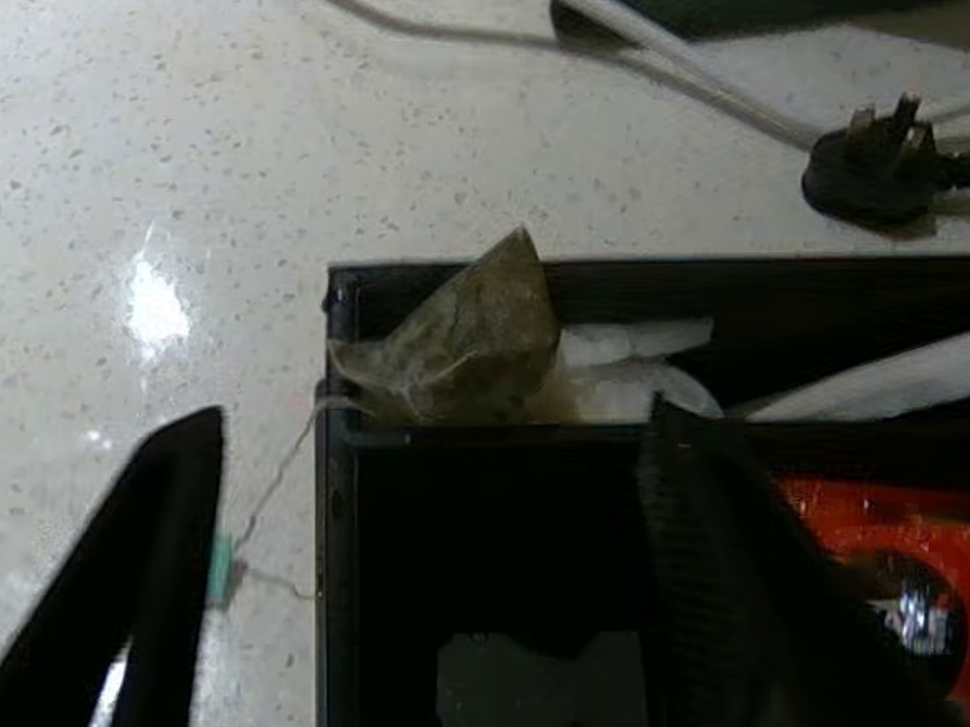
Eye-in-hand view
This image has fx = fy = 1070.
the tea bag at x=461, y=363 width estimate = 4.2 centimetres
